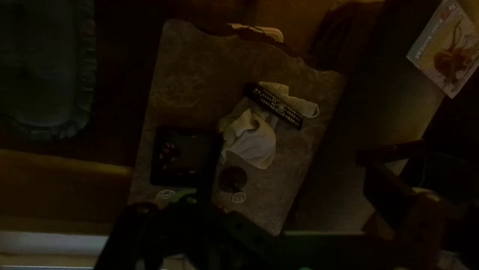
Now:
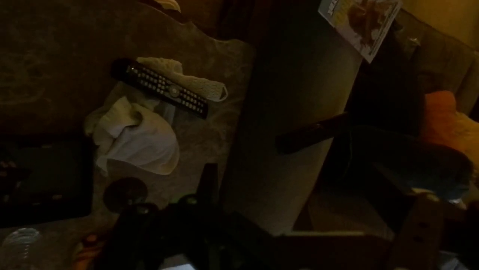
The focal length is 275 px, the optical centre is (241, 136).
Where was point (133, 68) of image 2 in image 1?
[257, 89]
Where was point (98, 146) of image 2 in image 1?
[225, 141]
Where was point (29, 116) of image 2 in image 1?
[187, 116]
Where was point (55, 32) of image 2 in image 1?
[213, 63]
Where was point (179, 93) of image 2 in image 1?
[284, 109]
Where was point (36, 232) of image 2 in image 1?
[173, 194]
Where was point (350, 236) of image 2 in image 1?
on the gripper
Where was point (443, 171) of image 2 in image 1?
out of view
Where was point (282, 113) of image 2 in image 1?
[364, 133]
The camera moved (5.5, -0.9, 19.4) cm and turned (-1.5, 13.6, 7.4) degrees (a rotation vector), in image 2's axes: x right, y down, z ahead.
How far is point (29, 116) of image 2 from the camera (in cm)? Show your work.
In image 1: (187, 116)
Lens distortion: small
With the camera's turn undone = (187, 116) rotated by (1.5, -13.6, -7.4) degrees = (112, 119)
Disparity in x = 112 - 29 = 83 px
Pixels from centre = 112 - 241 = -129 px
Depth = (focal length * move right - pixels from centre * move ahead) / disparity = (275 * 5.5 - (-129) * 19.4) / 83 = (1512.5 - (-2502.6)) / 83 = 4015.1 / 83 = 48.4 cm
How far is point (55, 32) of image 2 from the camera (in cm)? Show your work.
In image 1: (213, 63)
Lens distortion: small
With the camera's turn undone = (213, 63) rotated by (1.5, -13.6, -7.4) degrees = (133, 60)
Disparity in x = 133 - 55 = 78 px
Pixels from centre = 133 - 241 = -108 px
Depth = (focal length * move right - pixels from centre * move ahead) / disparity = (275 * 5.5 - (-108) * 19.4) / 78 = (1512.5 - (-2095.2)) / 78 = 3607.7 / 78 = 46.3 cm
